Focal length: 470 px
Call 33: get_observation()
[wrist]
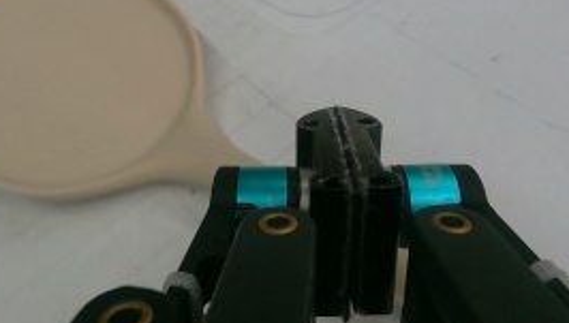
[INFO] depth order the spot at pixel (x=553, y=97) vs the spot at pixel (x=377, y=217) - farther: The spot at pixel (x=553, y=97).
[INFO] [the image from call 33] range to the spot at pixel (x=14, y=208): 159 mm.
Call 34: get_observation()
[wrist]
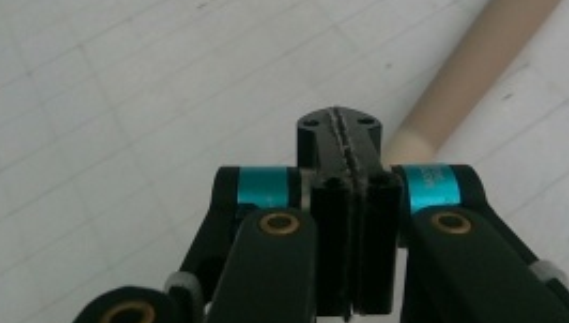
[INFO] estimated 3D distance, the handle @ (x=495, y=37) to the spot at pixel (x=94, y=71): 160 mm.
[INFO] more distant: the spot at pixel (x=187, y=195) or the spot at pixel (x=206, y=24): The spot at pixel (x=206, y=24).
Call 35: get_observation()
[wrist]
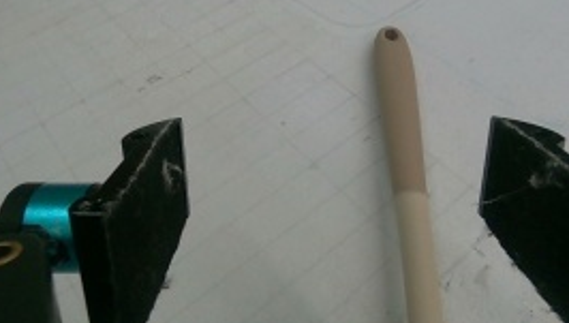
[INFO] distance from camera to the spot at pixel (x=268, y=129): 244 mm.
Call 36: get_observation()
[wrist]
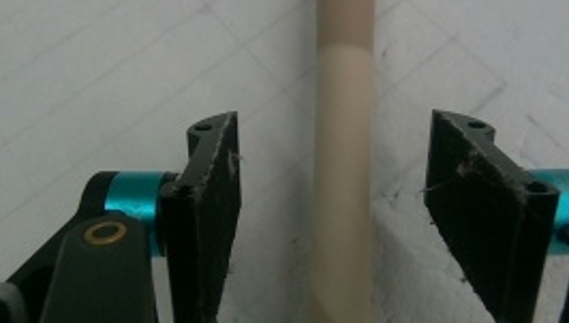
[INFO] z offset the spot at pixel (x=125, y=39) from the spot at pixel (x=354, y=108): 34 mm.
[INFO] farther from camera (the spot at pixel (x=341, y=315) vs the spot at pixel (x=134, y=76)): The spot at pixel (x=134, y=76).
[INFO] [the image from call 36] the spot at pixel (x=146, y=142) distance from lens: 128 mm.
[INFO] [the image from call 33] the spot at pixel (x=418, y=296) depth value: 69 mm.
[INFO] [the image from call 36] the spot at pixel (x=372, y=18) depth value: 135 mm.
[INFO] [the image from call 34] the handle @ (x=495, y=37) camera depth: 170 mm.
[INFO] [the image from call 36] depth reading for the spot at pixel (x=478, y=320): 108 mm.
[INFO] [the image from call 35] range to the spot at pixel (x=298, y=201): 219 mm.
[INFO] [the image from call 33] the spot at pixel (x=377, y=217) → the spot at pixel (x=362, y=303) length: 15 mm.
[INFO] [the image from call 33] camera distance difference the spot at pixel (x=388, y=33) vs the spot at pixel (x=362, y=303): 105 mm.
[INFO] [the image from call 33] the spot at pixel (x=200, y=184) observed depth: 155 mm.
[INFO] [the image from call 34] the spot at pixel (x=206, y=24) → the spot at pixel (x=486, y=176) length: 126 mm.
